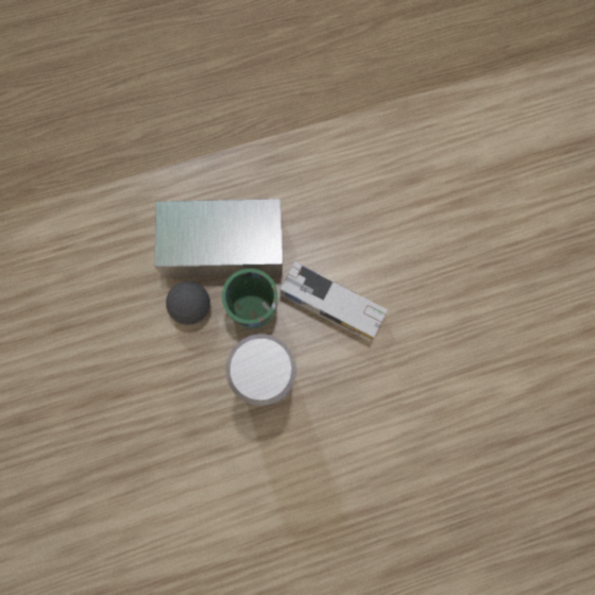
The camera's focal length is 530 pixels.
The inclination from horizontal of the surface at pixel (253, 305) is 0°.
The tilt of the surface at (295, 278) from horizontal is 0°.
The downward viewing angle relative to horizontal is 79°.
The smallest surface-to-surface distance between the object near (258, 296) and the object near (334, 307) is 0.2 inches.
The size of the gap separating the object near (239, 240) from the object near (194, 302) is 0.3 inches.
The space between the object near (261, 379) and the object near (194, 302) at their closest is 2.2 inches.
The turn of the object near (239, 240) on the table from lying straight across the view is 2°.
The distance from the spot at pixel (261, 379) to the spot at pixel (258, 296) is 6.2 inches.
